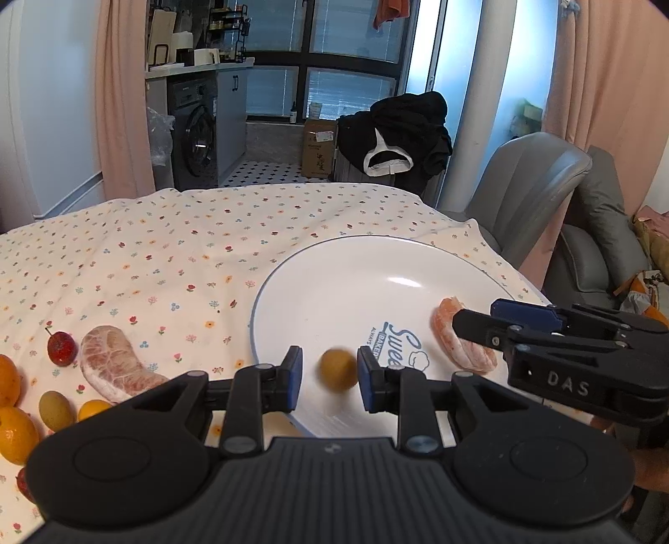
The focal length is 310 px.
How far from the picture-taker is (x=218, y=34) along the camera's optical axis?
6.097 ft

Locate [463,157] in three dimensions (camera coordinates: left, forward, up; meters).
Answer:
(-0.515, 1.066, 0.474)

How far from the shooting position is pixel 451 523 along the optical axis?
3.7cm

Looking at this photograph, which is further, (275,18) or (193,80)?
(275,18)

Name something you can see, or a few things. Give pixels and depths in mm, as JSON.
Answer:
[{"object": "small yellow-brown fruit", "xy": [337, 370], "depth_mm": 147}, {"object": "plate", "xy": [335, 293], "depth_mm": 244}, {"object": "tablecloth", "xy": [167, 251], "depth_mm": 281}]

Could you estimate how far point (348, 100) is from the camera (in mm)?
2340

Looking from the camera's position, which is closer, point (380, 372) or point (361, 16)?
point (380, 372)

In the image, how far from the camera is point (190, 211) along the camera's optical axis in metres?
0.339

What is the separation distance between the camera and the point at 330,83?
2.241 meters

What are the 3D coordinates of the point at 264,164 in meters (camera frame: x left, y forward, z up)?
(0.569, 2.498, 0.986)

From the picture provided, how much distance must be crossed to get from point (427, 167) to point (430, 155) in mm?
43

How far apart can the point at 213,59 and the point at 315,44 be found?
1.031 m

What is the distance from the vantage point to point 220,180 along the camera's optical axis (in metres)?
2.090

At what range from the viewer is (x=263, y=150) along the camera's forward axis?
2.517m

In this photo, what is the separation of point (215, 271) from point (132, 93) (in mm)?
1049

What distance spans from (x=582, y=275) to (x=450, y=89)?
1073 millimetres

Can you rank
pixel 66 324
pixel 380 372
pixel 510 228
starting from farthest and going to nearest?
pixel 510 228 > pixel 66 324 > pixel 380 372

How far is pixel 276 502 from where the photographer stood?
0.142ft
